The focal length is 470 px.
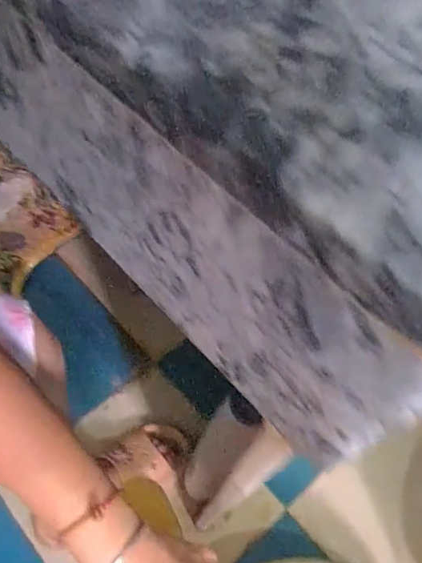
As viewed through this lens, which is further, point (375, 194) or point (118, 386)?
point (118, 386)

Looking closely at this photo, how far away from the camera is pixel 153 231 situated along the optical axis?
0.197 metres

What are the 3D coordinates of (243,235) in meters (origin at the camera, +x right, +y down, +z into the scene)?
(0.010, -0.014, 0.147)

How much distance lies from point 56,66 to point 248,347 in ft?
0.434

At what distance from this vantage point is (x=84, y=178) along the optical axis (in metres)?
0.226

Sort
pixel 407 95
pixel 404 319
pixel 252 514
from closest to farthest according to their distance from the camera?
1. pixel 404 319
2. pixel 407 95
3. pixel 252 514

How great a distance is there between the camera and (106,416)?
0.766 metres

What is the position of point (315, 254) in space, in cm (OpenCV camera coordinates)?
(2.7, -0.7, 12.7)

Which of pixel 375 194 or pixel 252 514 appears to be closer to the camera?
pixel 375 194

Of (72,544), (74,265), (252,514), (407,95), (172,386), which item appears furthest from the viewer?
(74,265)

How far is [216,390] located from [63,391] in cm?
39.8

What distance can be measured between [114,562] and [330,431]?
19.4cm

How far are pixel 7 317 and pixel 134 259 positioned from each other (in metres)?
0.186

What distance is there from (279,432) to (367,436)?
0.195 ft

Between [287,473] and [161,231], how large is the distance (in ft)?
2.080

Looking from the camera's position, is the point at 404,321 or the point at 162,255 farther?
the point at 162,255

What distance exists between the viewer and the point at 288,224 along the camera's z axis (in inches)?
5.02

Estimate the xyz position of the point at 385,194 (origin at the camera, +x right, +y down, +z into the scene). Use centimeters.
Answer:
(4.4, -2.1, 12.2)

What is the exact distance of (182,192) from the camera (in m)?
0.162

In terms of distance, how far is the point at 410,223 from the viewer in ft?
0.386

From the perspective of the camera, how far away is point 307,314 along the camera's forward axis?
0.470 feet

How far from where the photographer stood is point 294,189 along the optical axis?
0.397 ft

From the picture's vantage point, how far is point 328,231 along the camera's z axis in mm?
118
